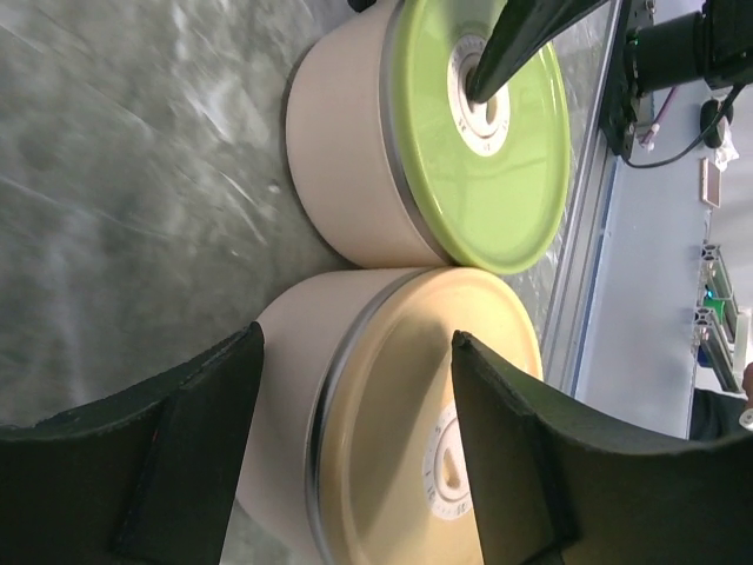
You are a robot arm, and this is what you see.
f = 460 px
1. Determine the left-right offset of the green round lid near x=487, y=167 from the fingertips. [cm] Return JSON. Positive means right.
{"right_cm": 4.7}
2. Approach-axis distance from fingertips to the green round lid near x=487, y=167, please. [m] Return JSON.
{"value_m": 0.062}
